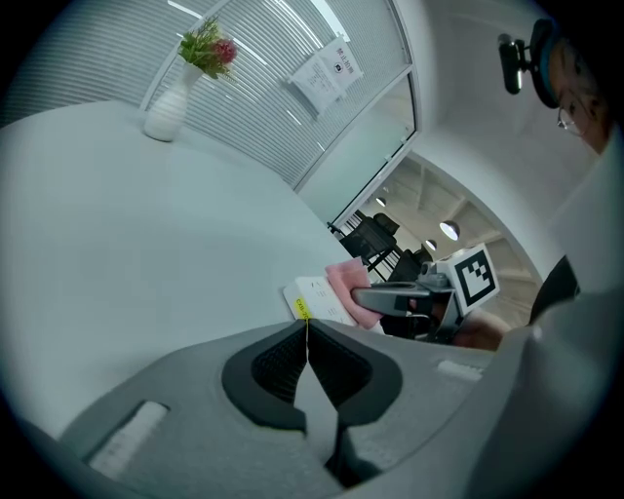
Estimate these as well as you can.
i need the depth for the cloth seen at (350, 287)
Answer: 20.6 centimetres
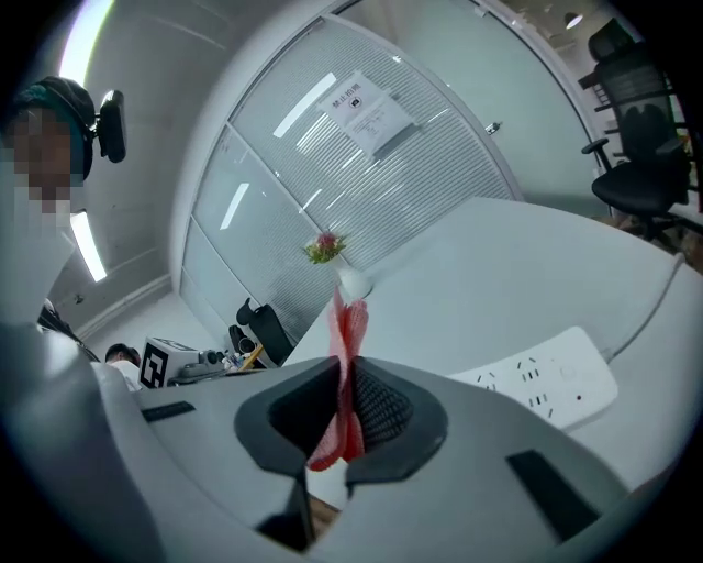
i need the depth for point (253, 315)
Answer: 134.7 centimetres
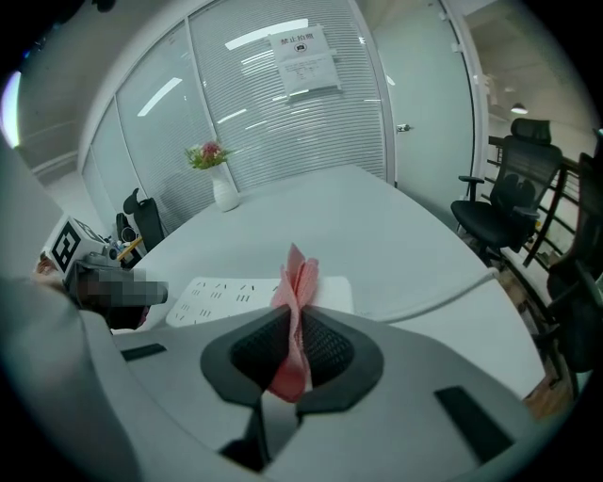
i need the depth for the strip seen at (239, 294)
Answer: 15.2 centimetres
